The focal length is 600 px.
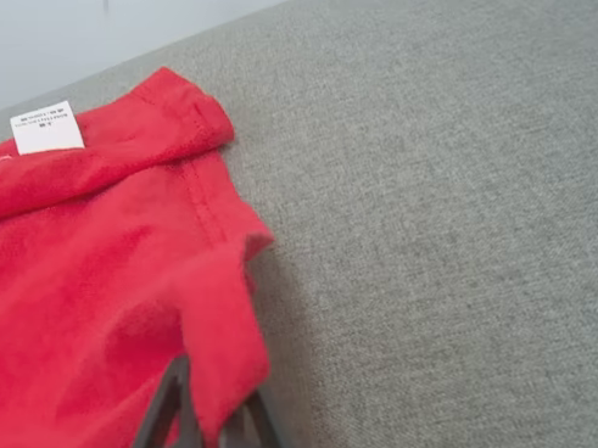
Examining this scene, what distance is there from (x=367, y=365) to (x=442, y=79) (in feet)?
0.43

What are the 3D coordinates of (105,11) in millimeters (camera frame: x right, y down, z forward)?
(-161, -174, 529)

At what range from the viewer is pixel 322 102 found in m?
0.25

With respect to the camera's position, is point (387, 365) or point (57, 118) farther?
point (57, 118)

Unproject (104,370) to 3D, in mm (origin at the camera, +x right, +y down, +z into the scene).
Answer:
(-50, 37, 148)

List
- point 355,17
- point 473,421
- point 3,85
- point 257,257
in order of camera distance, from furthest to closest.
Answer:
point 3,85 → point 355,17 → point 257,257 → point 473,421

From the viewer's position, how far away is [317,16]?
0.32 metres

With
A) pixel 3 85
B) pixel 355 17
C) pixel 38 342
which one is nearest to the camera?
pixel 38 342

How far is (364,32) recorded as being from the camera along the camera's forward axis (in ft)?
0.96

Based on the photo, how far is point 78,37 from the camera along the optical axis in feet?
1.76

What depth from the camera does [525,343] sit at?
5.75 inches

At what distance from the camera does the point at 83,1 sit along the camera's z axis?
0.52m

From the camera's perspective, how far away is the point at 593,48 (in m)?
0.23

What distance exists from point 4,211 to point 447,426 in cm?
17.4

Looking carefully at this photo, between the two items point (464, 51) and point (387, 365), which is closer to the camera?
point (387, 365)

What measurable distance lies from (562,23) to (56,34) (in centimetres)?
42.1

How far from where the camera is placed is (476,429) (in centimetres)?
13.2

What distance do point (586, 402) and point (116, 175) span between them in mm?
172

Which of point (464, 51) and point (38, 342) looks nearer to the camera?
point (38, 342)

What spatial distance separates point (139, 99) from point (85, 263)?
0.10m

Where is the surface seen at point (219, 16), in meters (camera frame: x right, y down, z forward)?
(-0.067, -0.170, 0.541)

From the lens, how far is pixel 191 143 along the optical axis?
23.6 centimetres

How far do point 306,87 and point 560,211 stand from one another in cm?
12.4
